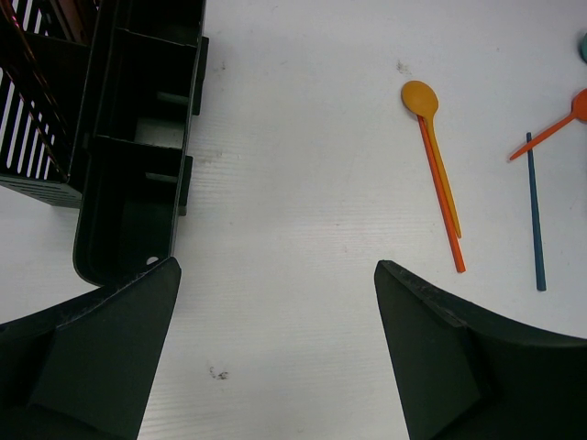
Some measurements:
**Question:** The distance from the gripper fingertips to the black caddy at (x=137, y=183) is what? Tell me briefly.
**Answer:** The black caddy at (x=137, y=183) is 19.4cm away.

